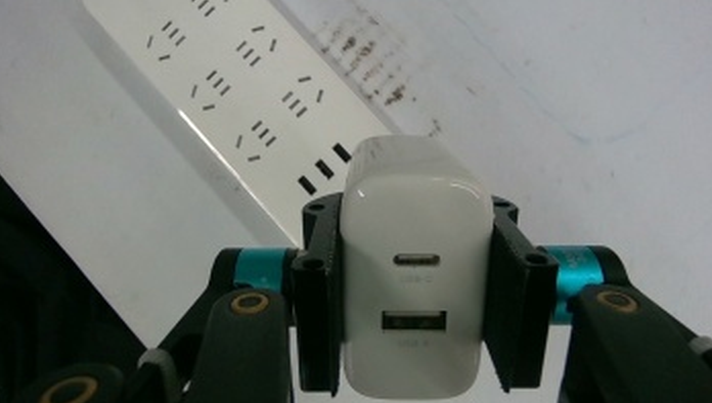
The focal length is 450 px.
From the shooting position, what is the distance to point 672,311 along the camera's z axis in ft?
0.883

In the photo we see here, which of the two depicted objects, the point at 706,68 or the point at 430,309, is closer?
the point at 430,309

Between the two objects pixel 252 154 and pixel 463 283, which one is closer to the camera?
pixel 463 283

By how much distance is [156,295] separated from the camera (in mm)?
302

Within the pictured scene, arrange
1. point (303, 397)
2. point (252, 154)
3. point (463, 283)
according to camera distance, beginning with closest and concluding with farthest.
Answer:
point (463, 283)
point (252, 154)
point (303, 397)

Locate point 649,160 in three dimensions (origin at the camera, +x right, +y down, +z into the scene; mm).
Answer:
(181, -25, 271)

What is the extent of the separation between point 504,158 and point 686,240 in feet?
0.396

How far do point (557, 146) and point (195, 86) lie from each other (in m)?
0.226

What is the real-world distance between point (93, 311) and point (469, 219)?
0.334 meters

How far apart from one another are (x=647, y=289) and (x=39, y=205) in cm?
40.6

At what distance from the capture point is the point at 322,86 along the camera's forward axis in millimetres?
263

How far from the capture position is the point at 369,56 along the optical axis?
11.35 inches

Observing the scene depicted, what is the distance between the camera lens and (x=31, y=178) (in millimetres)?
311

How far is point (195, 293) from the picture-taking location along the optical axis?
0.983ft

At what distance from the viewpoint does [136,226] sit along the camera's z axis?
303 millimetres

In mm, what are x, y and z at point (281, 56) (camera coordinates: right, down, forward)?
(-44, -86, 265)

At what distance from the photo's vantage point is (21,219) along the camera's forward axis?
0.339 metres

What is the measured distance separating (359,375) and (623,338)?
2.36 inches

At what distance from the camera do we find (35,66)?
31.0 centimetres

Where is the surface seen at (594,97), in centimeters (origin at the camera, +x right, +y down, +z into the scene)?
(14.8, -6.5, 27.5)

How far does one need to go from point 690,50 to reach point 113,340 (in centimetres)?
43.5

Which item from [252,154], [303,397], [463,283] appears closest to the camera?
[463,283]
